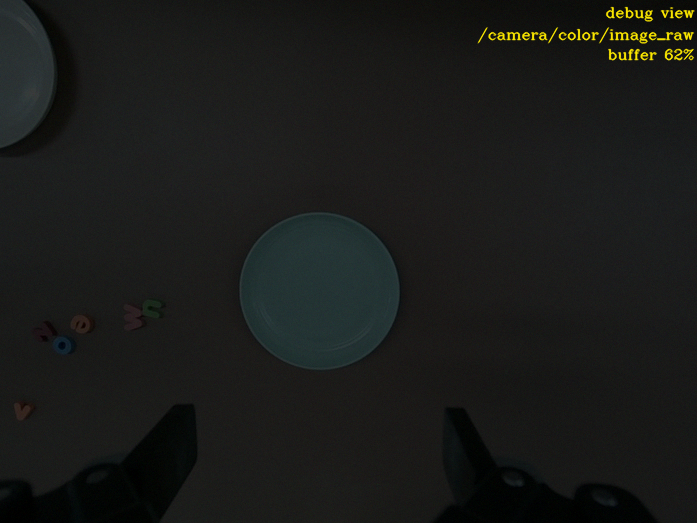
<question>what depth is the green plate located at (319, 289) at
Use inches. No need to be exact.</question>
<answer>21 in or so.</answer>
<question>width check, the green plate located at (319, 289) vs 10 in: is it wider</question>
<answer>No.</answer>
